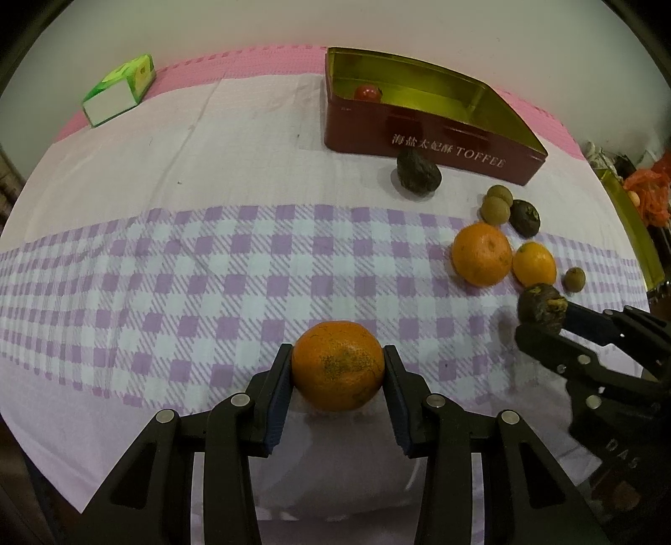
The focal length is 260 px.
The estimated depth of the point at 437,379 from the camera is 5.3 in.
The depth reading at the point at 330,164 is 7.5 in.
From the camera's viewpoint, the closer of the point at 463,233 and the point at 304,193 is the point at 463,233.
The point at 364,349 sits 4.0 in from the camera.
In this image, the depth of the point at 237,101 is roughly 8.8 in.
